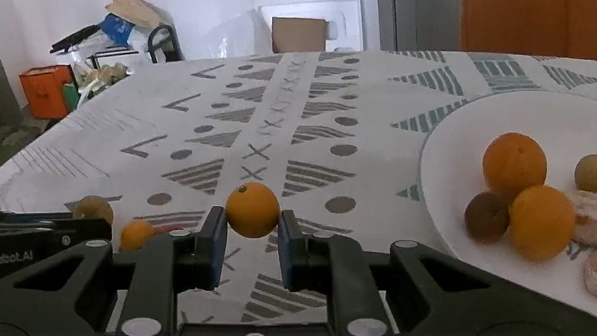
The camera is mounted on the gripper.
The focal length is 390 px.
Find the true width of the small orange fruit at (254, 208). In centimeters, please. 1.9cm
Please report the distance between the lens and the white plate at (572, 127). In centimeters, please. 20.6cm
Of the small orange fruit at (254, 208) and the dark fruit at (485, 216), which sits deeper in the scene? The dark fruit
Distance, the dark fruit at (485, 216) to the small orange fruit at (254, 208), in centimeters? 12.5cm
